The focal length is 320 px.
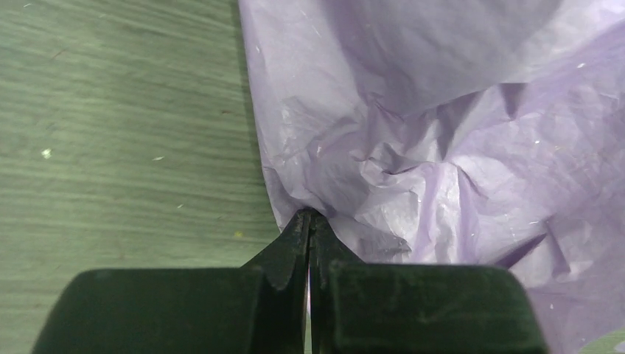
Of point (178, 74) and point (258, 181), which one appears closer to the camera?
point (178, 74)

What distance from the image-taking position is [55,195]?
118mm

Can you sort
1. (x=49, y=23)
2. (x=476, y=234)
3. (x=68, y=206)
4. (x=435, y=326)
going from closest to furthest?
(x=435, y=326)
(x=49, y=23)
(x=68, y=206)
(x=476, y=234)

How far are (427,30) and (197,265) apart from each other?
13.9cm

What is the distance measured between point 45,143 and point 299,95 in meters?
0.09

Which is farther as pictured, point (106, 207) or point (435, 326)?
point (106, 207)

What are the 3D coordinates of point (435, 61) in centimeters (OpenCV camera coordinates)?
(5.0, -4.7, 12.8)

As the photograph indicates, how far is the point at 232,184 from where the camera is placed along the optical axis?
5.33 inches

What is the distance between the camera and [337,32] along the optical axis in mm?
122

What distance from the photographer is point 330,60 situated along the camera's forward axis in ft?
0.41

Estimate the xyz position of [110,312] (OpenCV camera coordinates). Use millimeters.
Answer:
(-20, 13, 31)

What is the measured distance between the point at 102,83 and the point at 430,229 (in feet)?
0.49

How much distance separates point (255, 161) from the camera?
0.14 metres

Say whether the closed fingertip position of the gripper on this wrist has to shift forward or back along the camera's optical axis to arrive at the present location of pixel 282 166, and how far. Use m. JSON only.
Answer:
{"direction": "back", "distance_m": 0.020}

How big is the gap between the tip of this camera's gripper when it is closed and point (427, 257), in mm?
63

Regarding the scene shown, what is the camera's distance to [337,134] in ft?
0.44

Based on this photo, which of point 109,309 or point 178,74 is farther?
point 178,74

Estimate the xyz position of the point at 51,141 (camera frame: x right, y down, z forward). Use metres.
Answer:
(-0.093, -0.013, 0.112)

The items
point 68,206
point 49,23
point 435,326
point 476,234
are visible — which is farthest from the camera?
point 476,234

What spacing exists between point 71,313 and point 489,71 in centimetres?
15.3

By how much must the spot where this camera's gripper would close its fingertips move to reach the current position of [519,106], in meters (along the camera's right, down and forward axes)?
(0.101, -0.052, 0.000)

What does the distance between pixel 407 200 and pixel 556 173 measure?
0.09 metres

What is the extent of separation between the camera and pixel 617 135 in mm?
162

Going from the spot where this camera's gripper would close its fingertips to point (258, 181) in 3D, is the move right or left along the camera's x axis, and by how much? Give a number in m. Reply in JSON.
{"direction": "left", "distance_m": 0.021}

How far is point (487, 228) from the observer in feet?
0.55

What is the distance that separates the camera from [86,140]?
0.12 metres

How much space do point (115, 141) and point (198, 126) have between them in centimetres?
3.0
